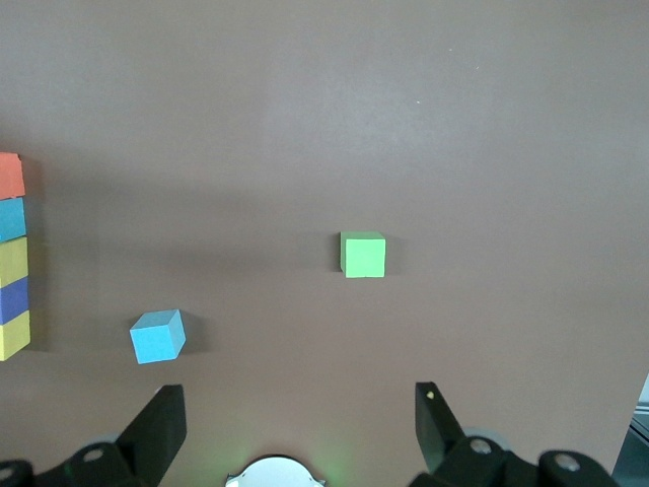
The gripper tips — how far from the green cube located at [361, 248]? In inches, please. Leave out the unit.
16.8
